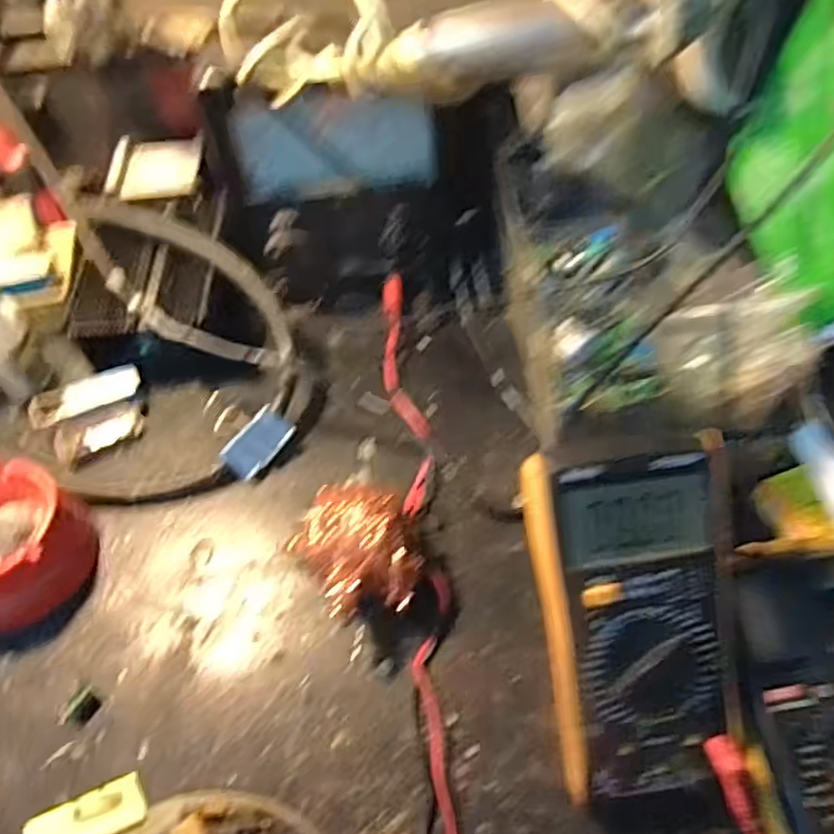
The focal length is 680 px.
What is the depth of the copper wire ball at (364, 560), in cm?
38.2
